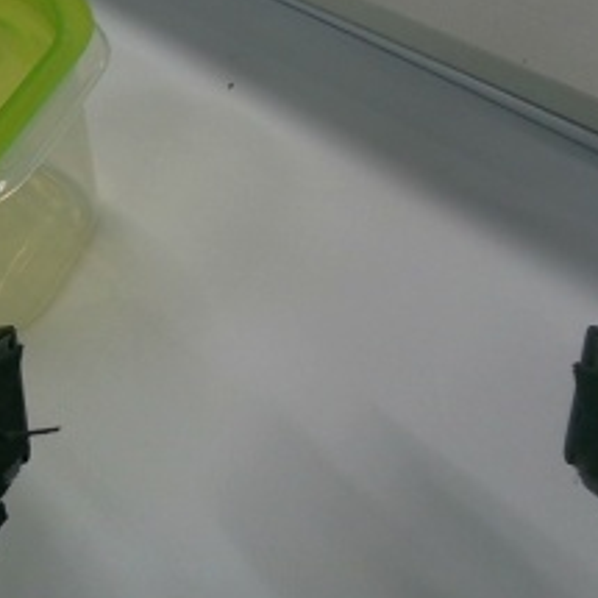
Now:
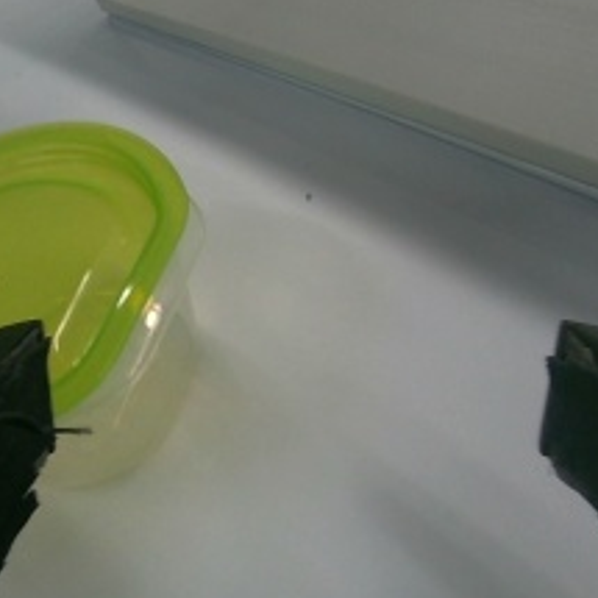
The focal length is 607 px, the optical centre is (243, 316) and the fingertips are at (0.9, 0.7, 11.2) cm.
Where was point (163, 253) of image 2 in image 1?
[57, 72]
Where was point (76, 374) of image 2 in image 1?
out of view
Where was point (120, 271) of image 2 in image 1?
[9, 93]
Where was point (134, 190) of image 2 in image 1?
[34, 18]
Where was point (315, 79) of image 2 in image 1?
out of view
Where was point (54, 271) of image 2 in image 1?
out of view
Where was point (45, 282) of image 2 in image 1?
out of view
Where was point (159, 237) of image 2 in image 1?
[55, 56]
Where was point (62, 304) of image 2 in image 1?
out of view
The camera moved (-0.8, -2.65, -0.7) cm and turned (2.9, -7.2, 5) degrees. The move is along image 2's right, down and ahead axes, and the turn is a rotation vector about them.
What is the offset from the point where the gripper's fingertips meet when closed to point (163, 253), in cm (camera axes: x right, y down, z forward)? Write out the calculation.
Same point in image 1: (57, 72)
Lens distortion: small
With the camera's turn undone = (57, 72) rotated by (-2.9, 7.2, -5) degrees = (122, 127)
Parallax in y = 127 - 253 = -126 px
Pixels from centre = 127 - 316 = -189 px
Depth = (focal length · move down - pixels from centre · move ahead) / parallax = (607 · (-2.65) - (-189) · (-0.7)) / (-126) = (-1608.55 - 132.3) / (-126) = -1740.85 / (-126) = 13.8 cm
Right of the camera = (x - centre x) · depth / focal length = (163 - 243) · 13.8 / 607 = -1.8 cm
Down from the camera = (y - centre y) · depth / focal length = (253 - 316) · 13.8 / 607 = -1.4 cm
From the fingertips = (right, down, depth) - fingertips = (-1.8, -1.4, 13.8) - (0.9, 0.7, 11.2) = (-2.7, -2.1, 2.6) cm
Would the fingertips close on that exact spot? no
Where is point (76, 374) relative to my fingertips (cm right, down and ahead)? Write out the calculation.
Same point in image 1: out of view, so can't triangulate
Depth by eye ≈ 12.2 cm
Right of the camera = (x - centre x) · depth / focal length = (76 - 243) · 12.2 / 607 = -3.4 cm
Down from the camera = (y - centre y) · depth / focal length = (374 - 316) · 12.2 / 607 = 1.2 cm
From the fingertips = (right, down, depth) - fingertips = (-3.4, 1.2, 12.2) - (0.9, 0.7, 11.2) = (-4.3, 0.5, 1.0) cm
Would the fingertips close on that exact spot? maybe
